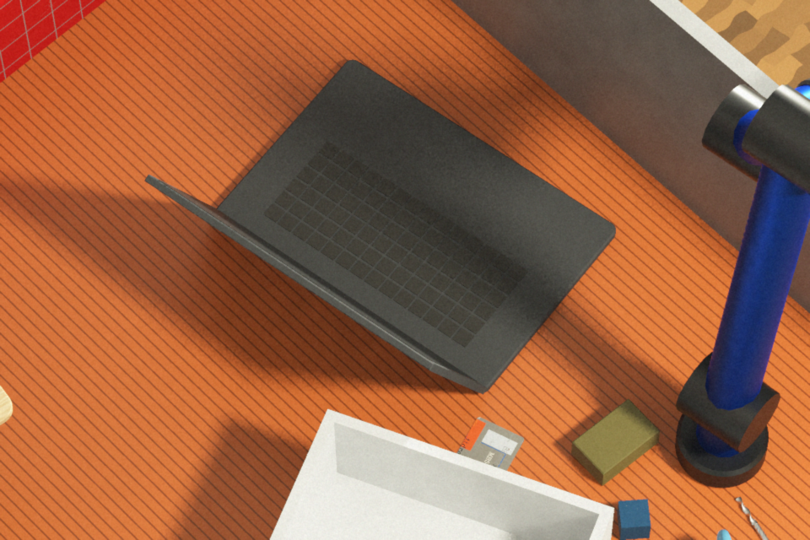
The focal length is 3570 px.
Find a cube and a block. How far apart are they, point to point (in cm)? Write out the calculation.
Cube: pixel (634, 519), depth ≈ 356.7 cm
Block: pixel (615, 442), depth ≈ 360.7 cm
Gap across the image ≈ 7.6 cm
Depth gap = 360.7 − 356.7 = 4.0 cm
Distance = √(gap across the image² + depth gap²) = √(7.6² + 4.0²) = 8.6 cm
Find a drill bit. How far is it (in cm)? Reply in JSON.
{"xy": [753, 520], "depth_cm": 359.3}
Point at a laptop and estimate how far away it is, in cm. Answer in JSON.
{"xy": [411, 227], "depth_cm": 374.7}
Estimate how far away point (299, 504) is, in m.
3.491
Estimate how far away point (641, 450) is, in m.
3.618
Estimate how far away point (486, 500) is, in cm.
354.4
